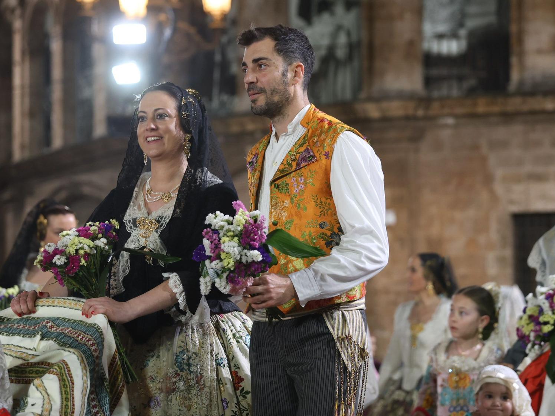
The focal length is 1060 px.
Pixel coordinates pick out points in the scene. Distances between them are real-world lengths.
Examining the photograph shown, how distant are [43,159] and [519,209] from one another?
408 inches

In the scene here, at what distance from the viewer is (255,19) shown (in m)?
17.4

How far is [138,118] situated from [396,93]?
1176 cm

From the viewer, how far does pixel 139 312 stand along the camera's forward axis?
4455 millimetres

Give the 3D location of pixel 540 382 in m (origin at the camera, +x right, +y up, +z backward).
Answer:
(1.56, -1.04, -6.25)

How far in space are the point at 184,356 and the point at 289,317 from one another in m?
0.85

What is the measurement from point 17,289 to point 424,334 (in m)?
3.62

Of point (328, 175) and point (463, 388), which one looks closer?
point (328, 175)

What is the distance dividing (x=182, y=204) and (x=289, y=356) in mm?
997

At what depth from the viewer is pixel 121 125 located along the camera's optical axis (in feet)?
34.5

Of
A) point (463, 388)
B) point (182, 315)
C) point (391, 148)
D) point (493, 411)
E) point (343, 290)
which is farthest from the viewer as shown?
point (391, 148)

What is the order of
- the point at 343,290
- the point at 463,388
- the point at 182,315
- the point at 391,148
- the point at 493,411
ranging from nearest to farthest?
1. the point at 343,290
2. the point at 182,315
3. the point at 493,411
4. the point at 463,388
5. the point at 391,148

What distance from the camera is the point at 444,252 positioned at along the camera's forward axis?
15.9 meters

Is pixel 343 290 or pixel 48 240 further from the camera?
pixel 48 240

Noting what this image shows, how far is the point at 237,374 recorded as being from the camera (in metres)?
4.77

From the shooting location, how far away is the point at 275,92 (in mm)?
4235

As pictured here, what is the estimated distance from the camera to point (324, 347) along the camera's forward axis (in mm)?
3996

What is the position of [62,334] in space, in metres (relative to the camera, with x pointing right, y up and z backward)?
(-0.88, -0.52, -4.39)

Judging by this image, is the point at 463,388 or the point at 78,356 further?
the point at 463,388

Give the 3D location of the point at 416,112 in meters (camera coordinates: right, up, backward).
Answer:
(2.12, 1.45, -16.12)

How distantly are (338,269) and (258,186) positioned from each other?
0.73 m

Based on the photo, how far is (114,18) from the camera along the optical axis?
67.0 ft

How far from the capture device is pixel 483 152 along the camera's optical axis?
16.0 m
